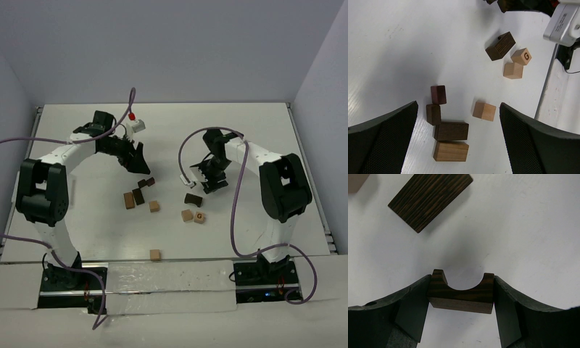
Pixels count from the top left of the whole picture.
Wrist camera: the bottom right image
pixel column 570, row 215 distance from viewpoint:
0.15 m
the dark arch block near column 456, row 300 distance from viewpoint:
0.12 m
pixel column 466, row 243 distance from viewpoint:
0.16 m
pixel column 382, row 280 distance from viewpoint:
0.17 m
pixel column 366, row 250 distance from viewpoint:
0.15 m
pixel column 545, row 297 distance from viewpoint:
0.21 m
